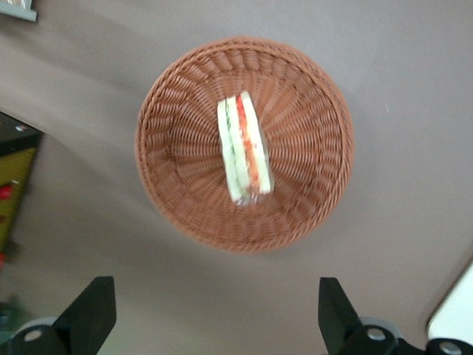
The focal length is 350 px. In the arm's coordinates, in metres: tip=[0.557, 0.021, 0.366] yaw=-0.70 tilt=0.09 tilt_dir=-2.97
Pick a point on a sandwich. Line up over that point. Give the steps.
Sandwich: at (245, 147)
Going straight down, the gripper lands at: (246, 164)
Error right in the image ≈ -0.002 m
Error up in the image ≈ 0.017 m
Image right, in the arm's axes = (cos(yaw), sin(yaw)) = (cos(-0.70), sin(-0.70)) = (0.765, -0.644)
Image up, in the arm's axes = (-sin(yaw), cos(yaw)) = (0.644, 0.765)
Move = error right · image right + error up · image up = -0.002 · (0.765, -0.644) + 0.017 · (0.644, 0.765) = (0.009, 0.014) m
New position = tip + move = (0.557, 0.021) + (0.009, 0.014) = (0.566, 0.035) m
Distance to move = √(0.009² + 0.014²) = 0.017 m
Lined up before moving (within 0.02 m)? 0.017 < 0.02, so yes
